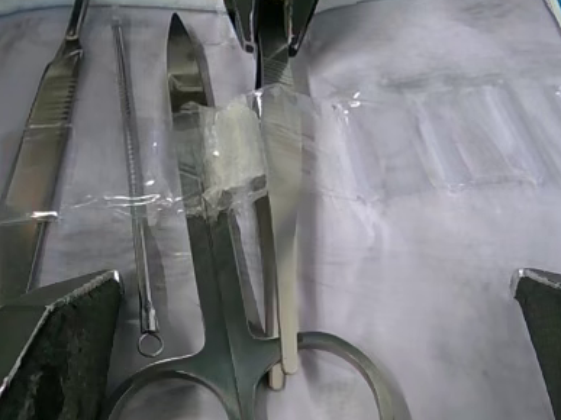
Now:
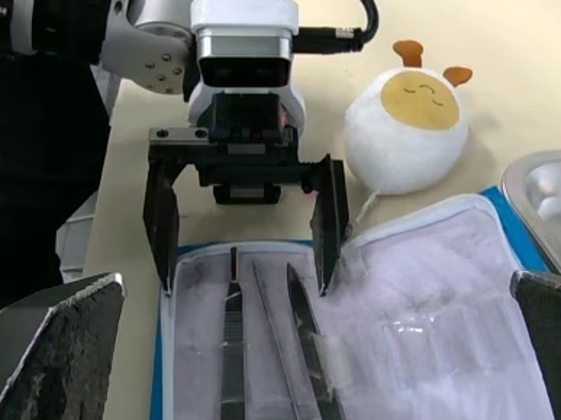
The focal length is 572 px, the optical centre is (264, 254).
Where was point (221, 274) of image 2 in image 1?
[54, 32]
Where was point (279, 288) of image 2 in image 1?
[151, 51]
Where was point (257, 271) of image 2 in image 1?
[119, 26]
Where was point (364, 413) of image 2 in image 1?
[283, 242]
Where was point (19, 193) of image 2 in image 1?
out of view
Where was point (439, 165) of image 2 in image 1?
out of view
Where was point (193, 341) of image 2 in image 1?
out of view
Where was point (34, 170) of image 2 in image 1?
out of view
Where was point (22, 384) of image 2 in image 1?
on the gripper
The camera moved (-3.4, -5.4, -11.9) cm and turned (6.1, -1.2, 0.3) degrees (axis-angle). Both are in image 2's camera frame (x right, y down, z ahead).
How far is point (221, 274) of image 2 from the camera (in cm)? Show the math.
Same point in image 1: (54, 32)
Lens distortion: small
Without the rotation = (54, 32) rotated by (-6.1, 1.2, -0.3) degrees = (73, 102)
Shift in y = 102 − 274 = -172 px
Pixels from centre = 102 − 254 = -152 px
Depth = (focal length × move down − pixels from centre × move ahead) ÷ shift = (572 × (-5.4) − (-152) × (-11.9)) ÷ (-172) = (-3088.8 − 1808.8) ÷ (-172) = -4897.6 ÷ (-172) = 28.5 cm
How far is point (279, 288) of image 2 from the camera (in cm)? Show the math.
Same point in image 1: (151, 51)
Lens distortion: small
Without the rotation = (151, 51) rotated by (-6.1, 1.2, -0.3) degrees = (166, 118)
Shift in y = 118 − 288 = -170 px
Pixels from centre = 118 − 254 = -136 px
Depth = (focal length × move down − pixels from centre × move ahead) ÷ shift = (572 × (-5.4) − (-136) × (-11.9)) ÷ (-170) = (-3088.8 − 1618.4) ÷ (-170) = -4707.2 ÷ (-170) = 27.7 cm
